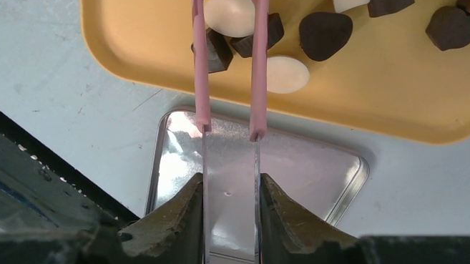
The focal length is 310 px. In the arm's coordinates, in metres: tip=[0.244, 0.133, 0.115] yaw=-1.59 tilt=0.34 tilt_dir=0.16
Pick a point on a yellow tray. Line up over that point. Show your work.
Yellow tray: at (397, 89)
Going straight down, the gripper lands at: (240, 94)
Gap right in the image ≈ 0.119 m
Gap up in the image ≈ 0.002 m
Image right, in the arm's axes = (cos(yaw), sin(yaw)) = (cos(-1.59), sin(-1.59)) = (-0.019, -1.000)
Image up, in the arm's axes = (-sin(yaw), cos(yaw)) = (1.000, -0.019)
Move = gap right * image right + gap up * image up = 0.119 * (-0.019, -1.000) + 0.002 * (1.000, -0.019) = (0.000, -0.119) m
Goal = tip + move = (0.244, 0.133) + (0.000, -0.119) = (0.244, 0.014) m
Length of the move = sqrt(0.000^2 + (-0.119)^2) = 0.119 m
Lined up to begin with (within 0.02 m)? 0.119 >= 0.02, so no
